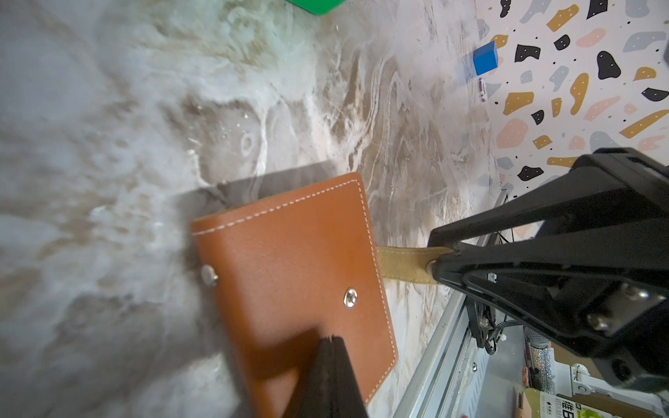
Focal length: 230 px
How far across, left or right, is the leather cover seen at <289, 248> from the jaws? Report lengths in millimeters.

Best guess: 15 mm left.

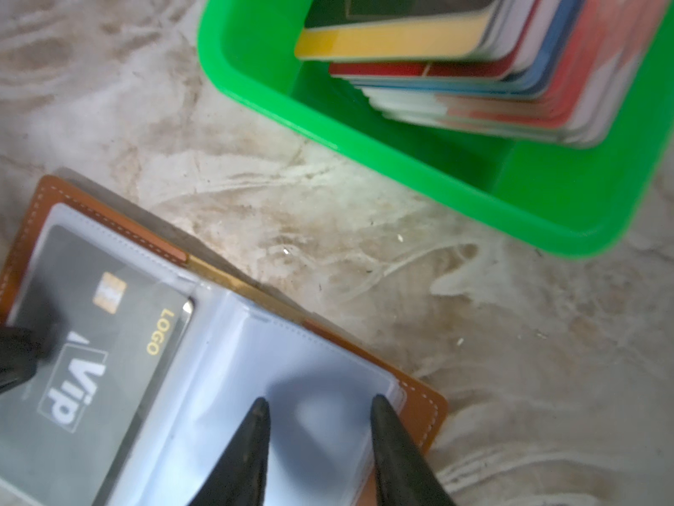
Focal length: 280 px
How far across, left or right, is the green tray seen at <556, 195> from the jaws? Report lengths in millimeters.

Best guess: 57 mm right.

